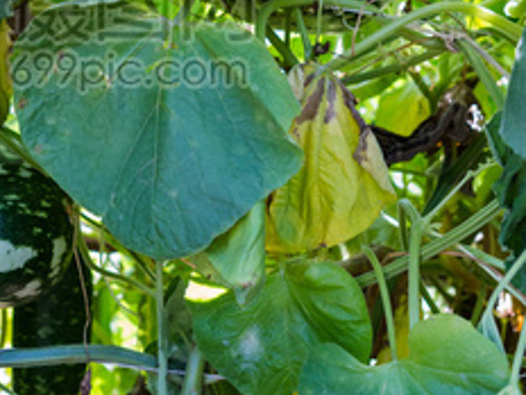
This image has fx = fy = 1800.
I'd like to know the width of the large green leaf at (155, 121).
Close to 17.2 cm.

Need depth of the large green leaf at (155, 121) from the camera.
Somewhere near 103.8 cm.

